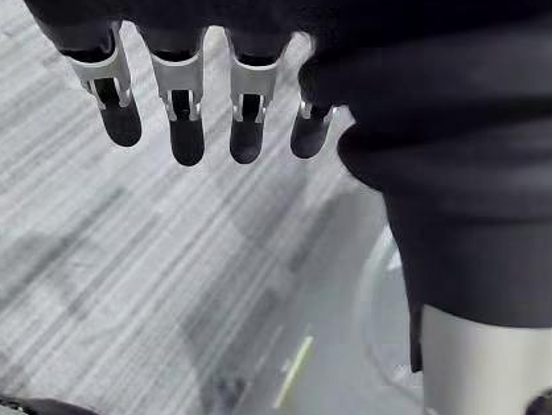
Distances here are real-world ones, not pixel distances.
* **dist the spot at column 11, row 179 to the spot at column 108, row 222:** 14 cm
* **the spot at column 25, row 234 camera depth:** 52 cm
* **line length the spot at column 0, row 225 to the spot at column 472, row 395:** 60 cm
* **depth of the spot at column 11, row 179:** 54 cm
* **the spot at column 56, row 213 compared to the spot at column 159, row 33, nearer:** The spot at column 159, row 33
